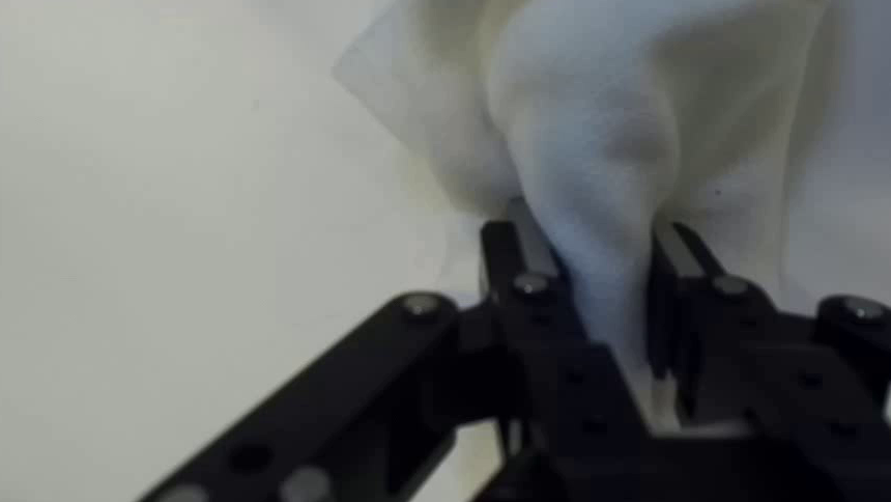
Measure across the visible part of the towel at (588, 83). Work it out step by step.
True size ≈ 9.9 cm
Endpoints: (354, 41), (792, 120)
Size in the image = √((792 - 354)² + (120 - 41)²) = 445 px
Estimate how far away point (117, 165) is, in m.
0.223
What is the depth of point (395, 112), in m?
0.180
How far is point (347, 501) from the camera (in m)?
0.091
